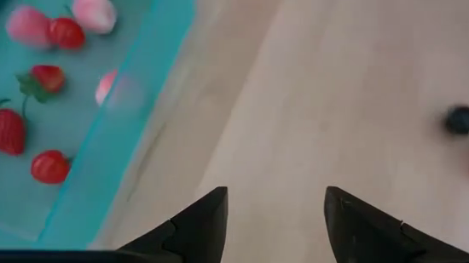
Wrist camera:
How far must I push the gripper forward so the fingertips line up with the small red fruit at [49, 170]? It's 9.2 centimetres.
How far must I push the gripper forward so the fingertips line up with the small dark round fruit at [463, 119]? It's 11.1 centimetres.
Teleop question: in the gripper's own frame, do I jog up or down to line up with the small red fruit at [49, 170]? The gripper should go down.
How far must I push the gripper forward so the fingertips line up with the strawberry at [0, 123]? It's 10.9 centimetres.
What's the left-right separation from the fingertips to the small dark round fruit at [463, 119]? 15.2 centimetres to the right, roughly.
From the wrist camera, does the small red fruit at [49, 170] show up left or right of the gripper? Left, I think.
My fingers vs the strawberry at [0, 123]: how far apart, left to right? 20.5 centimetres to the left, roughly.
